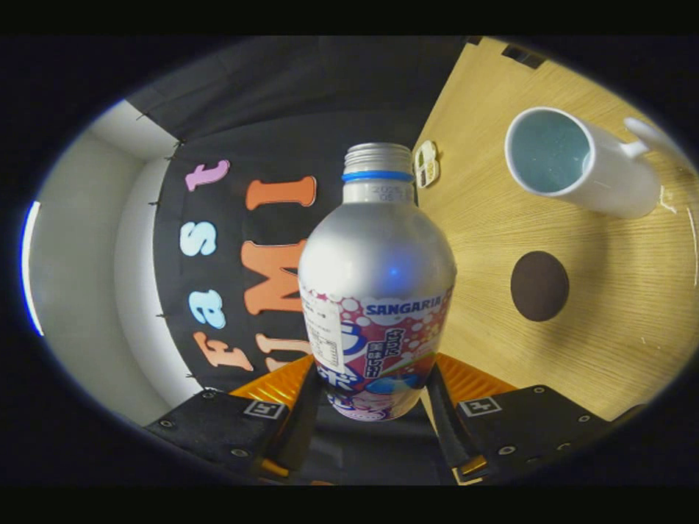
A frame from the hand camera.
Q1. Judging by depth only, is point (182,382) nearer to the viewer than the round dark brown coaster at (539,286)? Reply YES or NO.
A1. NO

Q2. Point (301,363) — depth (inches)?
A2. 4.7 in, roughly.

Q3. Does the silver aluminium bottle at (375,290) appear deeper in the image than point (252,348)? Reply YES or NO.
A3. NO

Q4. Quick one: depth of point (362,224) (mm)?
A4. I'd estimate 80 mm.

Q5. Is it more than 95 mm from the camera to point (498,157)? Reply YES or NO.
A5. YES

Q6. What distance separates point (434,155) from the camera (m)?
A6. About 0.416 m from the camera.

